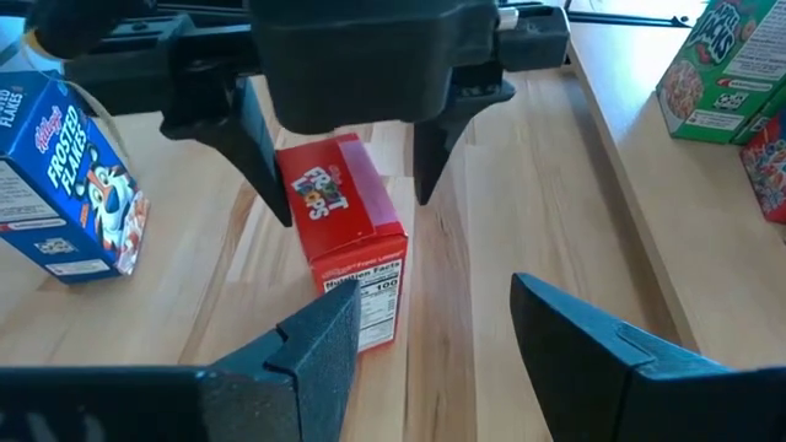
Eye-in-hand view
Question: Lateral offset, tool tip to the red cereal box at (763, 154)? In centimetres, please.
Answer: Just about 25.3 cm to the right.

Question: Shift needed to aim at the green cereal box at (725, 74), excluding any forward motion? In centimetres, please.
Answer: Shift it 21.8 cm to the right and 5.5 cm up.

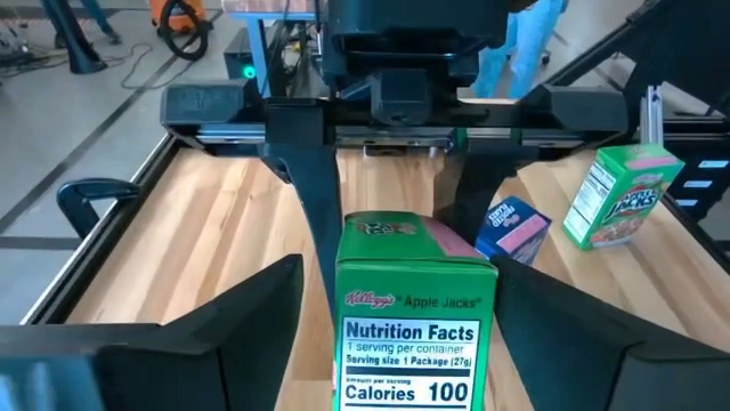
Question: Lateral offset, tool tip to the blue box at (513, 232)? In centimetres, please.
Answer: Just about 10.8 cm to the right.

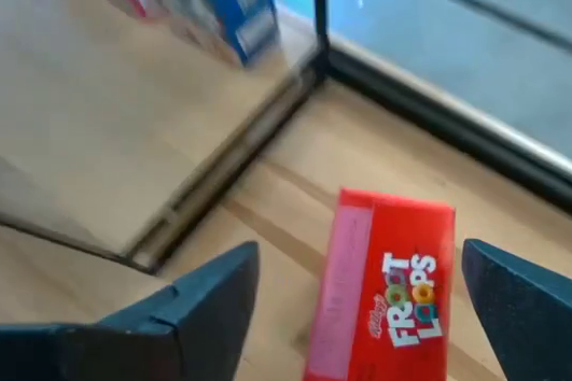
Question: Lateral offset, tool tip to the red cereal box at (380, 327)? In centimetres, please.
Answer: Just about 0.4 cm to the right.

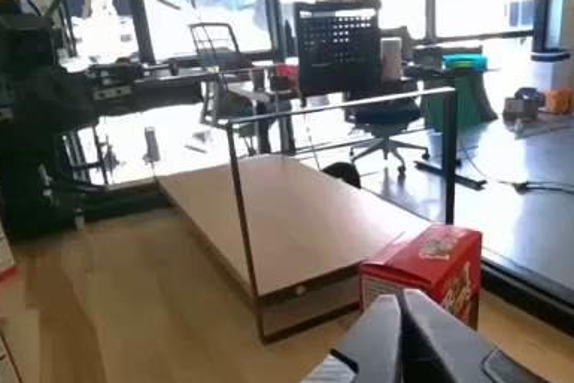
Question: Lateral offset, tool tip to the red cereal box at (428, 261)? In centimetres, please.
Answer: Just about 2.7 cm to the right.

